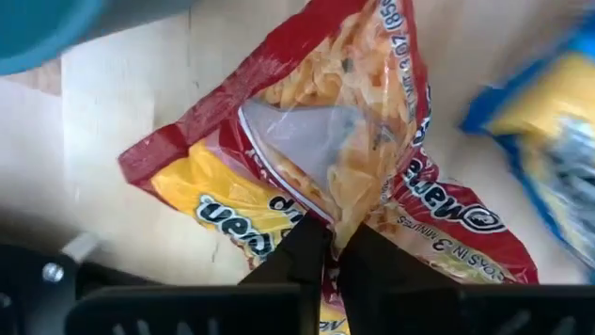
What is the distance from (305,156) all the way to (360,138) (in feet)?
0.057

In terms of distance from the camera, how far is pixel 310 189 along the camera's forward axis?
91 mm

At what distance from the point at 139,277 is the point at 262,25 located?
0.169 meters

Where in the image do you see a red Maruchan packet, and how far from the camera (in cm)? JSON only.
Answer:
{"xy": [344, 159], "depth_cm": 9.0}

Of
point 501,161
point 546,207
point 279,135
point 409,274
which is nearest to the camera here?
point 409,274

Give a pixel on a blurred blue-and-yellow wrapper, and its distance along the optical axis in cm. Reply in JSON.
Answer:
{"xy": [560, 140], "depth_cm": 10.2}

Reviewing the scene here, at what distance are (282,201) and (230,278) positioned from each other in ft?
0.396

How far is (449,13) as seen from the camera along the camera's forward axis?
0.131m

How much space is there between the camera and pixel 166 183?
10.3 cm

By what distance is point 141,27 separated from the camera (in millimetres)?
135

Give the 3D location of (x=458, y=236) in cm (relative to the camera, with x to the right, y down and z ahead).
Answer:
(5.9, 2.5, 11.0)

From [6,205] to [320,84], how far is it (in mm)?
201

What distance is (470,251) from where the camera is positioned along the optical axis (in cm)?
10.7

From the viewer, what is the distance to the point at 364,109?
0.294 feet

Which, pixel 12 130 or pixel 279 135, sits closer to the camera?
pixel 279 135

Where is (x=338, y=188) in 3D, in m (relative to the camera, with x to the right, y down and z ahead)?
(0.012, 0.006, 0.088)

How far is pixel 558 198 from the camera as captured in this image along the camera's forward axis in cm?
11.4

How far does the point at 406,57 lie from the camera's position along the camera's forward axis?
8.8cm

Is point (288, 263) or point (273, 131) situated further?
point (273, 131)
